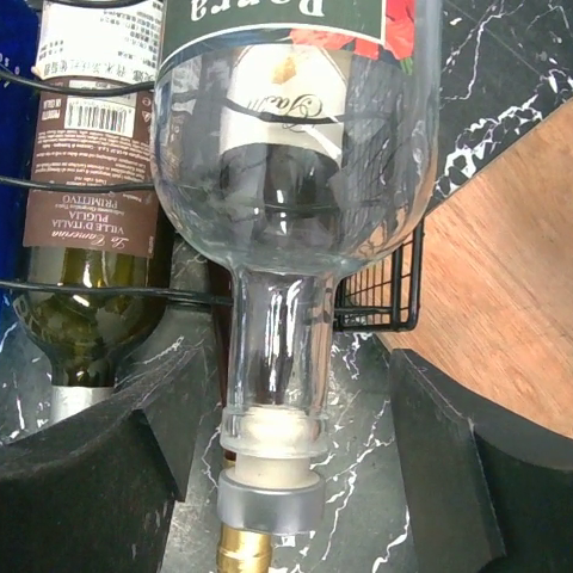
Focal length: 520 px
Query: If the wine bottle near <99, 238> were moved slightly leftward in the frame, would it get farther from the dark green label near <202, 23> in the image?
Result: Yes.
Query: Split the photo with one vertical cut so the dark green label near <202, 23> and the wine bottle near <99, 238> land in different parts: is the wine bottle near <99, 238> in the right or left part?
Result: Left.
